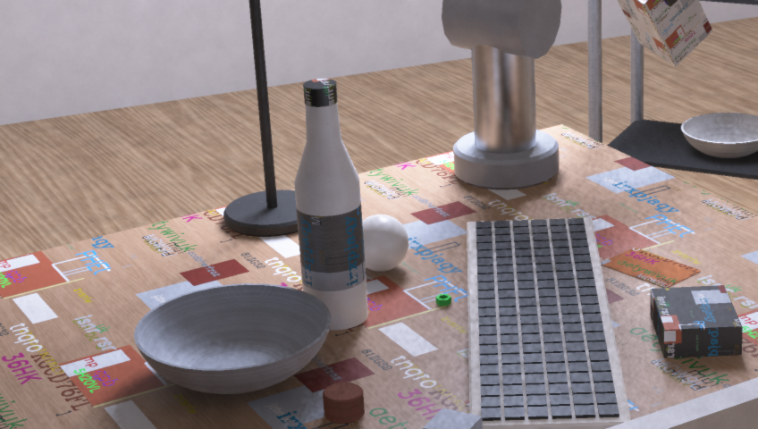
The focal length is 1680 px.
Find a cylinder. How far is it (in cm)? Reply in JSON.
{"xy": [343, 402], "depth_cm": 139.4}
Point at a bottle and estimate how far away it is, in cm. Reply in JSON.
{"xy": [330, 213], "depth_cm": 152.3}
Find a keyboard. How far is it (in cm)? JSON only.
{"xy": [541, 327], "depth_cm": 151.7}
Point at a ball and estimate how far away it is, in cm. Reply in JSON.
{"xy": [383, 242], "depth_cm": 165.3}
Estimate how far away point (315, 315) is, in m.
1.52
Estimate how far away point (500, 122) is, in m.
1.87
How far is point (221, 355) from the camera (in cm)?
152.4
